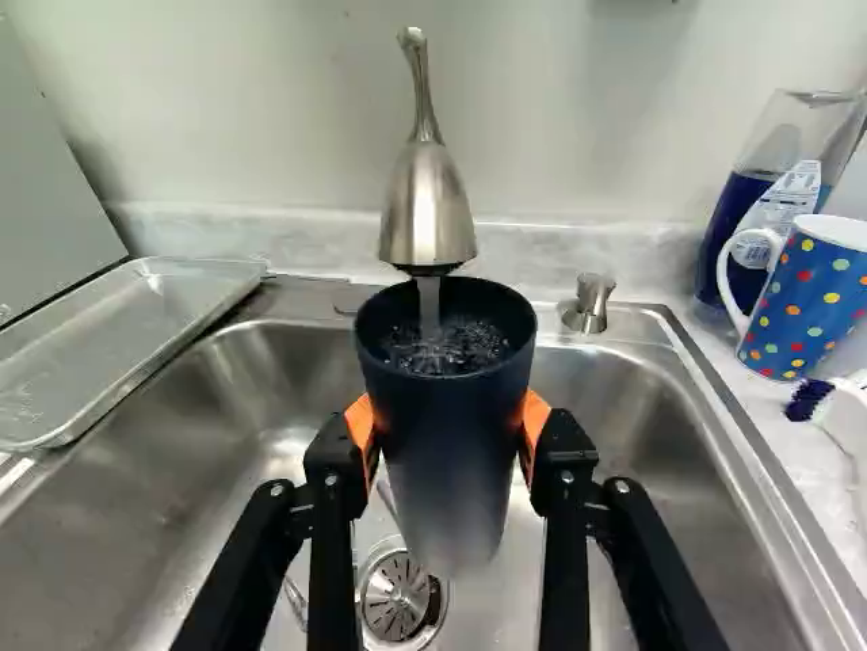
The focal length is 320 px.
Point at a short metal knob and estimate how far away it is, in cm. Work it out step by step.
Location: (591, 304)
Endpoints: (579, 331), (593, 273)
Apparent size = sqrt((593 - 579)^2 + (331 - 273)^2) = 60 px
Actual size ≈ 7.0 cm
Depth = focal length * actual size / apparent size = 320 * 7.0 / 60 = 37.3 cm
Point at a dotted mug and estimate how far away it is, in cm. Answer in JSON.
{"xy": [810, 301], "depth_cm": 27.1}
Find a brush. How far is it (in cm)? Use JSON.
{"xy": [810, 399], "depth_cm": 26.9}
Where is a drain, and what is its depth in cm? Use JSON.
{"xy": [396, 596], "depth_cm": 36.4}
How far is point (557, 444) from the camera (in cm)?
12.7
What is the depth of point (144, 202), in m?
0.504
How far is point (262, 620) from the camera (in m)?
0.098
